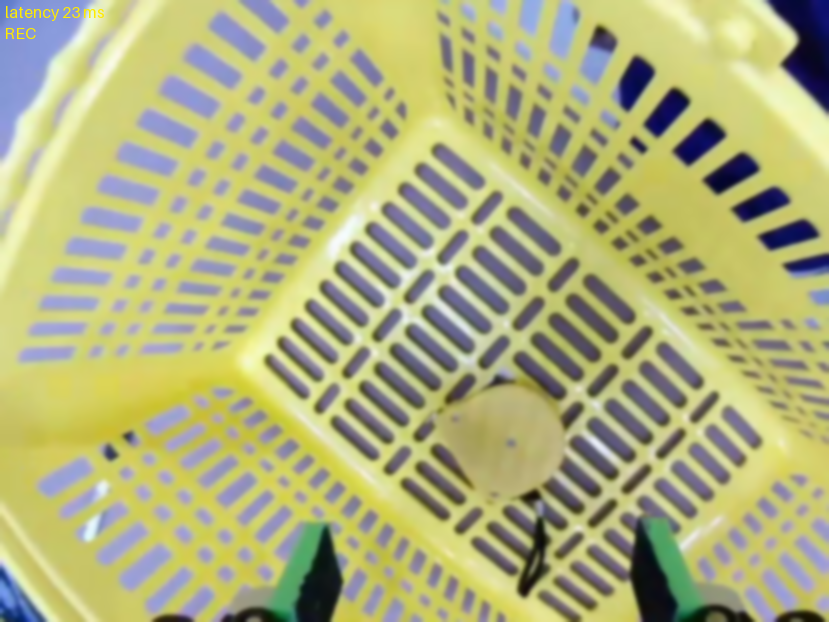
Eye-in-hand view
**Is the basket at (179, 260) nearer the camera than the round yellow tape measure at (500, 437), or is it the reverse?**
the basket

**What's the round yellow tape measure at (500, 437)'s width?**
about 0.058 meters

